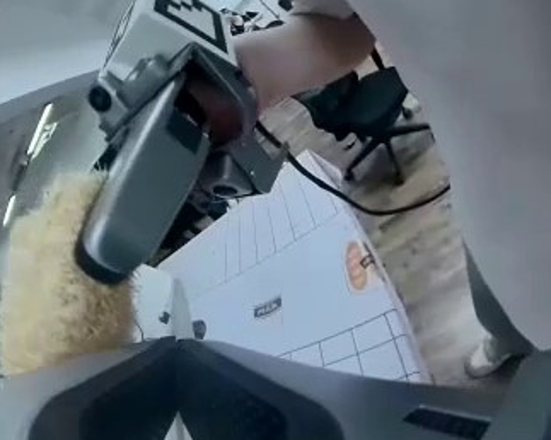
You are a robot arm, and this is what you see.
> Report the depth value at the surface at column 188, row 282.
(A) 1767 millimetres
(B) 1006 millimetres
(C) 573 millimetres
B
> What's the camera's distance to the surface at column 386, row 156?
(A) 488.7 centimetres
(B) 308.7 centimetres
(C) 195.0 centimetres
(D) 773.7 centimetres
C
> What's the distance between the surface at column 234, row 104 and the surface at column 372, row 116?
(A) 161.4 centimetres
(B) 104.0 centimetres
A
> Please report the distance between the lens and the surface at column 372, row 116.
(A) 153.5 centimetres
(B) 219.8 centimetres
A
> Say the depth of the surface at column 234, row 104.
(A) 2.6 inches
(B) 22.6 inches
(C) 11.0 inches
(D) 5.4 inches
D
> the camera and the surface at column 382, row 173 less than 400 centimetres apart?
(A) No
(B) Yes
B
